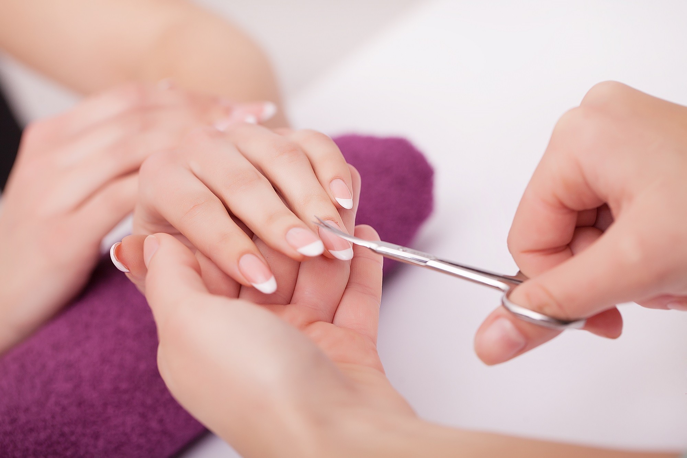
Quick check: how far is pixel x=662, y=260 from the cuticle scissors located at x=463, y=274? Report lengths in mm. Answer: 57
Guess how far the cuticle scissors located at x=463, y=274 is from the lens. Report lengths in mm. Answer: 227
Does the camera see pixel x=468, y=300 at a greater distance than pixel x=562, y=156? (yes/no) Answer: Yes
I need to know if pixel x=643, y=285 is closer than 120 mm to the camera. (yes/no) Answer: No
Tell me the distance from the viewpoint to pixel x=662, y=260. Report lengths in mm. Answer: 193
